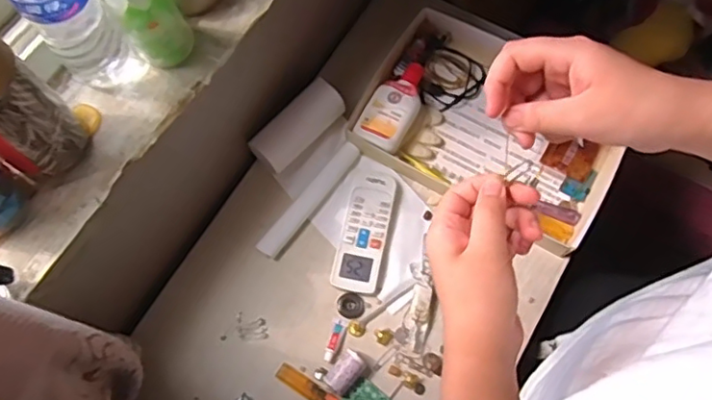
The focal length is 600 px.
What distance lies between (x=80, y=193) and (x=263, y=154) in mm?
242

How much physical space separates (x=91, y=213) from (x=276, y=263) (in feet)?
0.775

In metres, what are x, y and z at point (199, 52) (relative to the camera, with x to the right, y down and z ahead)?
(-0.156, -0.148, 0.596)

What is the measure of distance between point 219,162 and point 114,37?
193 millimetres

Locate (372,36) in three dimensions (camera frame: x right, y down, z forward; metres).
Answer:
(0.023, -0.222, 0.807)

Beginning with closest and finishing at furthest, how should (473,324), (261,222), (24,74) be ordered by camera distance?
(473,324), (24,74), (261,222)

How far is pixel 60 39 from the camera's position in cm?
51.1

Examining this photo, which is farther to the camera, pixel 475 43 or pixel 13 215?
pixel 475 43

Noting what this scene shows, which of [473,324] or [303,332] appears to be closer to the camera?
[473,324]

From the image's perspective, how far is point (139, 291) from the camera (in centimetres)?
64.1

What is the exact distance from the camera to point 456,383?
0.349m

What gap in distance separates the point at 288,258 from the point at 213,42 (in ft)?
0.866

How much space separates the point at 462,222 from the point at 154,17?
335 mm

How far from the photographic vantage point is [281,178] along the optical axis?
738 millimetres

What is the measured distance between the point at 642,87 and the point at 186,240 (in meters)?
0.506

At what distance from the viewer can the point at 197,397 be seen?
65.6 centimetres

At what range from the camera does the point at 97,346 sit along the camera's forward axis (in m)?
0.476

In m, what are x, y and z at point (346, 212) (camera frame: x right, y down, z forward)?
(-0.011, 0.016, 0.713)

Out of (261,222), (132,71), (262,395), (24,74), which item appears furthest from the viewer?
(261,222)

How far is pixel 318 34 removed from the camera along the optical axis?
787mm

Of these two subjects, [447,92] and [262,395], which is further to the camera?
[447,92]

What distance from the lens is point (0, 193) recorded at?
1.692 feet

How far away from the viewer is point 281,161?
29.06 inches
